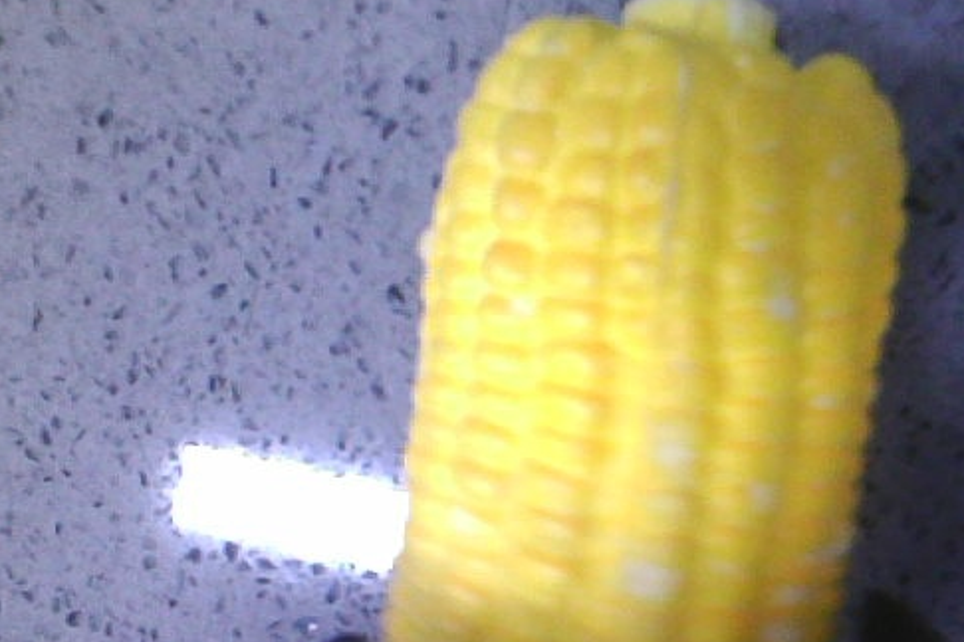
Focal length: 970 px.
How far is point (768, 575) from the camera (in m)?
0.097
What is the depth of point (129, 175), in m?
0.145
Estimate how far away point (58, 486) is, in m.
0.150
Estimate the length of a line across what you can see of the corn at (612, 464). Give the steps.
True size ≈ 4.9 cm
Edges: (409, 443), (859, 491)
Size in the image = √((859 − 409)² + (491 − 443)²) = 453 px
